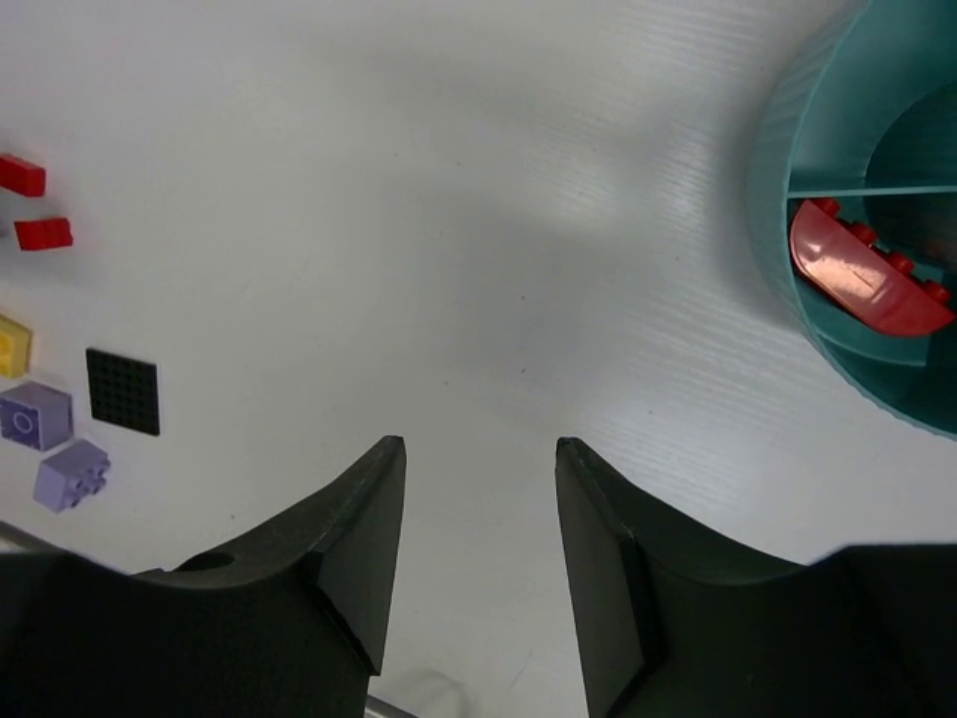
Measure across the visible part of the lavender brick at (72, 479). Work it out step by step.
Real span ≈ 3.2 cm
Edges: (58, 453), (82, 498)
Span in pixels = √((82 - 58)² + (498 - 453)²) = 51 px
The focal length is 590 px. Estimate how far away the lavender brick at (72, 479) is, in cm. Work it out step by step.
Depth = focal length × real span / span in pixels = 590 × 3.2 / 51 = 37.0 cm
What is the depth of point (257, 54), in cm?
27.5
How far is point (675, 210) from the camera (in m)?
0.254
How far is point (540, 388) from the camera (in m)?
0.295
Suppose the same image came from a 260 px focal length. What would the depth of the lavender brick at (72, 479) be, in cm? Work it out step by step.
Depth = focal length × real span / span in pixels = 260 × 3.2 / 51 = 16.3 cm
